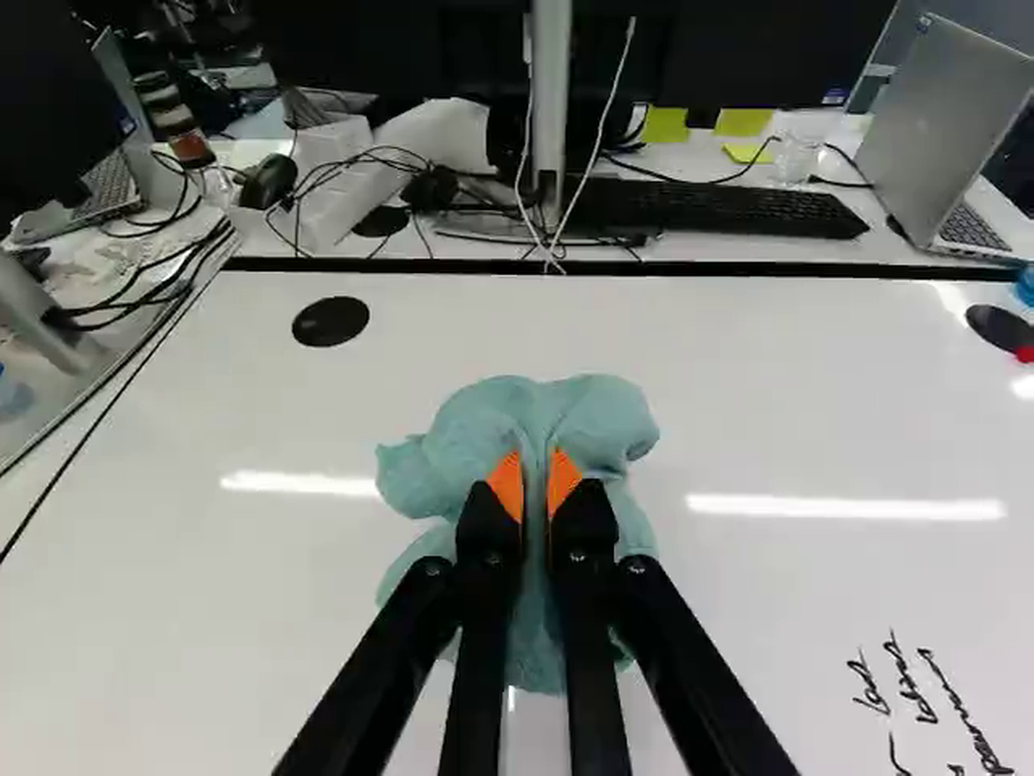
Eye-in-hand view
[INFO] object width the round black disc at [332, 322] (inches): 3.6
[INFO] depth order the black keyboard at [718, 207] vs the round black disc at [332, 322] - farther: black keyboard
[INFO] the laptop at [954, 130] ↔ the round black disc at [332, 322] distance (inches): 33.0
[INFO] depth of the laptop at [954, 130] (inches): 18.9
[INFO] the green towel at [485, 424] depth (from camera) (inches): 8.1
